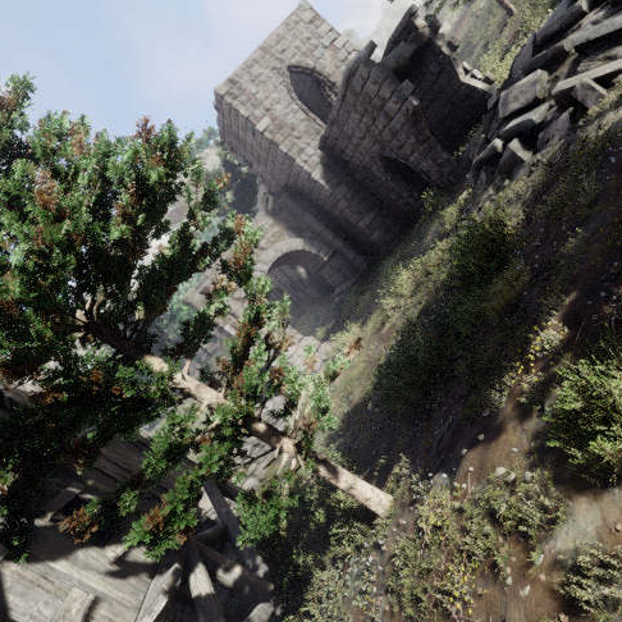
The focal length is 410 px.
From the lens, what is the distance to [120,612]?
18.6ft

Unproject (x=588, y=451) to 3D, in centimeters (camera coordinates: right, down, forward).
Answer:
(262, 132, 366)

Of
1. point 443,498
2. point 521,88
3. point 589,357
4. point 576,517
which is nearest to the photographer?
point 576,517

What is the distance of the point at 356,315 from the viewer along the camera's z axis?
17739 millimetres

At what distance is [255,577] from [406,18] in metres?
16.5

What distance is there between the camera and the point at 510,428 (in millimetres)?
4767

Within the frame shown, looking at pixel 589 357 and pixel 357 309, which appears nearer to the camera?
pixel 589 357

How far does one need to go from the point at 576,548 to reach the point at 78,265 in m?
6.14

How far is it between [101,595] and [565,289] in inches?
294

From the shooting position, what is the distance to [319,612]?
24.7 feet

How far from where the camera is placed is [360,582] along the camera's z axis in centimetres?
629

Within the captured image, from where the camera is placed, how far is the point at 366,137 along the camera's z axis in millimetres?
14697

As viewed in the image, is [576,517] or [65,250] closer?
[576,517]

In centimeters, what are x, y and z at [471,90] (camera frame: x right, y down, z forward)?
(565, -771, 1400)

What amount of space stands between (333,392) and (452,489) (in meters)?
8.76

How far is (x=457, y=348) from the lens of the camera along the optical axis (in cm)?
747

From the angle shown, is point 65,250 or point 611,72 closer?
point 65,250

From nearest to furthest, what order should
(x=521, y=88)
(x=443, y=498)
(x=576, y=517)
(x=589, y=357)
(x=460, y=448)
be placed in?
1. (x=576, y=517)
2. (x=589, y=357)
3. (x=443, y=498)
4. (x=460, y=448)
5. (x=521, y=88)

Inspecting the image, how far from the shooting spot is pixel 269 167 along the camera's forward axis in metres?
19.7

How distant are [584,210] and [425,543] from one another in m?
5.13

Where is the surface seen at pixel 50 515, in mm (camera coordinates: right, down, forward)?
(-3937, 3114, 6528)

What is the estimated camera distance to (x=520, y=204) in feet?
27.5

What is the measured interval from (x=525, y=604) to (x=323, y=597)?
222 inches
